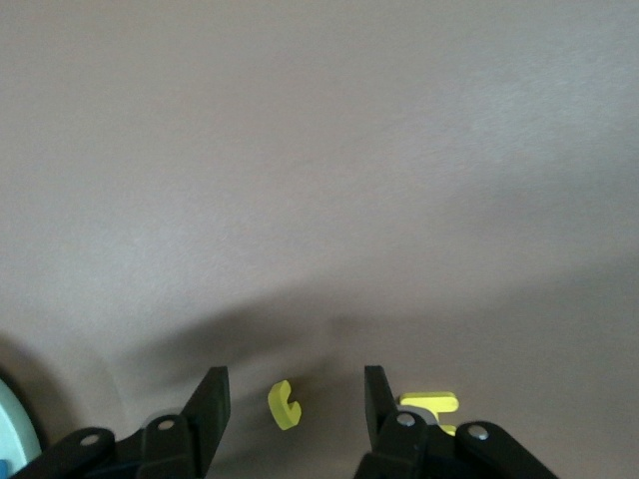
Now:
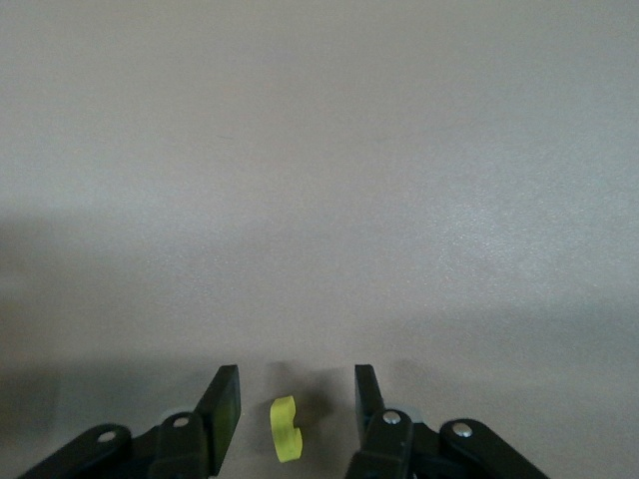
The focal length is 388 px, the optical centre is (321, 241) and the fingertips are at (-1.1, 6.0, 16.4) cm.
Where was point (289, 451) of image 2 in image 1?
[287, 422]
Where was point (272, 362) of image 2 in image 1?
[266, 349]
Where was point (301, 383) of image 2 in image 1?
[299, 362]
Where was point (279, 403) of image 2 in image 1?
[273, 388]
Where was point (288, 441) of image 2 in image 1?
[286, 415]
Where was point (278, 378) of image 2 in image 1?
[273, 360]
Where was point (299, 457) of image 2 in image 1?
[297, 424]
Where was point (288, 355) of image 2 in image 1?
[283, 342]
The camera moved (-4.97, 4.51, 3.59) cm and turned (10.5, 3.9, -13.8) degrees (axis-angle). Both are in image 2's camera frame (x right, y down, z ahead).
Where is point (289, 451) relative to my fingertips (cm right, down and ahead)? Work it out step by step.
In image 1: (287, 422)
Lens distortion: small
Without the rotation = (287, 422) rotated by (-10.5, -3.9, 13.8) degrees = (198, 501)
Disparity in x = 198 - 289 = -91 px
Pixels from centre = 198 - 321 = -123 px
Depth = (focal length * move right - pixels from centre * move ahead) / disparity = (388 * (-4.97) - (-123) * 3.59) / (-91) = (-1928.36 - (-441.57)) / (-91) = -1486.79 / (-91) = 16.3 cm
Right of the camera = (x - centre x) * depth / focal length = (289 - 321) * 16.3 / 388 = -1.3 cm
Down from the camera = (y - centre y) * depth / focal length = (451 - 241) * 16.3 / 388 = 8.8 cm
From the fingertips = (right, down, depth) - fingertips = (-1.3, 8.8, 16.3) - (-1.1, 6.0, 16.4) = (-0.2, 2.8, -0.1) cm
Between the fingers? no
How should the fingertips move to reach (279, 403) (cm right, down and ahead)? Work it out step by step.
In image 1: (273, 388)
Lens distortion: small
Without the rotation = (273, 388) rotated by (-10.5, -3.9, 13.8) degrees = (194, 457)
Disparity in x = 194 - 279 = -85 px
Pixels from centre = 194 - 321 = -127 px
Depth = (focal length * move right - pixels from centre * move ahead) / disparity = (388 * (-4.97) - (-127) * 3.59) / (-85) = (-1928.36 - (-455.93)) / (-85) = -1472.43 / (-85) = 17.3 cm
Right of the camera = (x - centre x) * depth / focal length = (279 - 321) * 17.3 / 388 = -1.9 cm
Down from the camera = (y - centre y) * depth / focal length = (403 - 241) * 17.3 / 388 = 7.2 cm
From the fingertips = (right, down, depth) - fingertips = (-1.9, 7.2, 17.3) - (-1.1, 6.0, 16.4) = (-0.8, 1.2, 0.9) cm
Between the fingers? maybe
